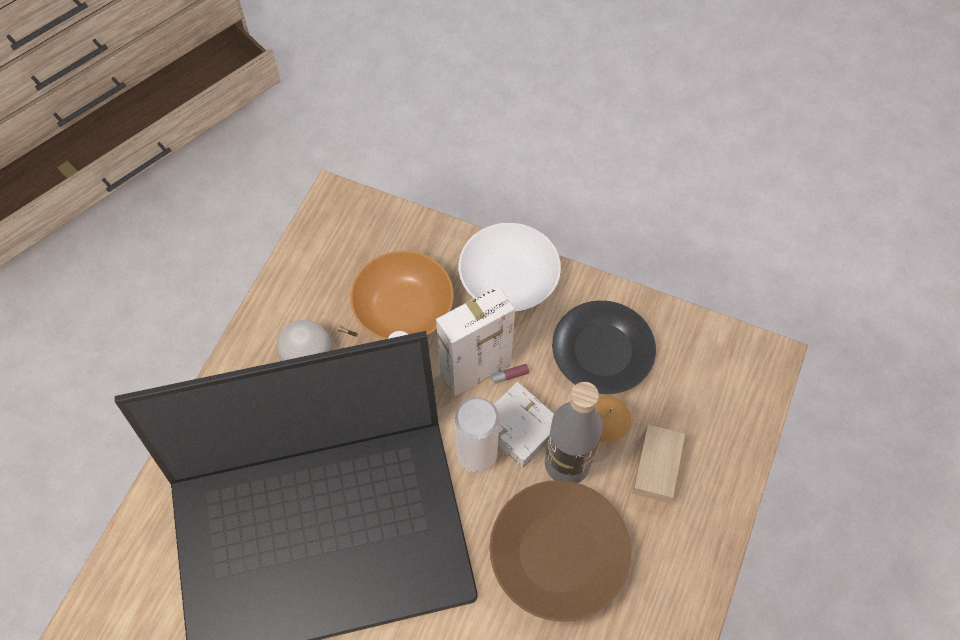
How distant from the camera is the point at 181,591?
1197mm

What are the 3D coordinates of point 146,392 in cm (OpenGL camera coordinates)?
(-36.7, -8.0, -108.5)

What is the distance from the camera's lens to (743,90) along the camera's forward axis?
8.204ft

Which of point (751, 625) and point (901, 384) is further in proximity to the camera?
point (901, 384)

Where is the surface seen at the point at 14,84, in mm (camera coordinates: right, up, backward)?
(-929, 470, -1968)

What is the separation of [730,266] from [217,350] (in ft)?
4.329

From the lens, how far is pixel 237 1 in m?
2.251

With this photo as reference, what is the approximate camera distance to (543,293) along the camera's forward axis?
1.372m

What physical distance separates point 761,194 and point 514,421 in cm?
132.4

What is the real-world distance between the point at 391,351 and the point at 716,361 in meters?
0.480

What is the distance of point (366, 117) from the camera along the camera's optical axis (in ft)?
8.068

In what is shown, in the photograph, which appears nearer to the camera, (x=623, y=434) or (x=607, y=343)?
(x=623, y=434)

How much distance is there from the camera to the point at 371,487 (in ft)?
4.112

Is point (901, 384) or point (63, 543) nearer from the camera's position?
point (63, 543)

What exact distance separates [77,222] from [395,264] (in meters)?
1.252

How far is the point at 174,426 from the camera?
1.147 meters

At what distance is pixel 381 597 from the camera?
119.3cm
